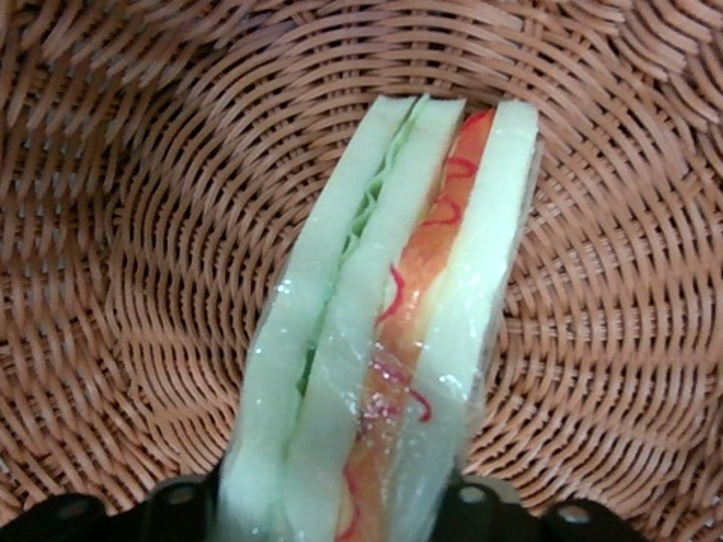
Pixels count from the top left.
[INFO] distance between the spot at (x=287, y=234) and the sandwich at (x=378, y=357): 3.3 inches.
[INFO] depth at the sandwich at (x=378, y=357): 4.9 inches.
[INFO] real distance the spot at (x=687, y=501) to the spot at (x=203, y=437): 6.9 inches.
[INFO] range offset the spot at (x=687, y=501) behind the spot at (x=293, y=456): 2.8 inches.
